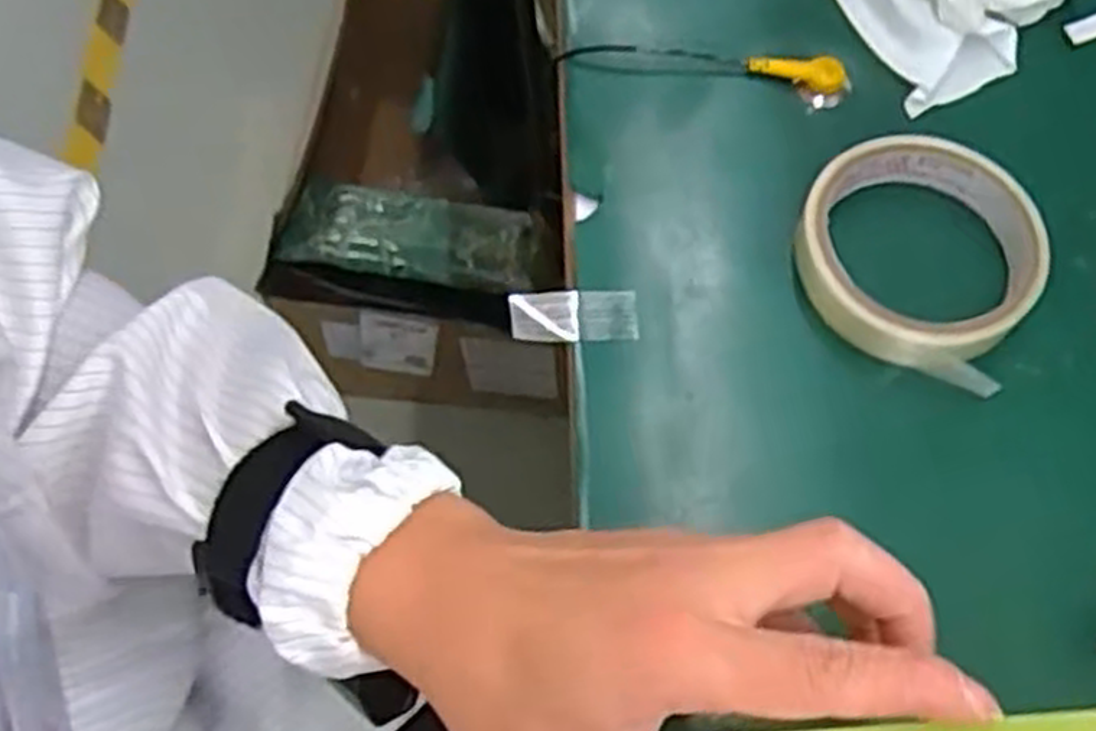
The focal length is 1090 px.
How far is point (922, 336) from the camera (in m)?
0.41
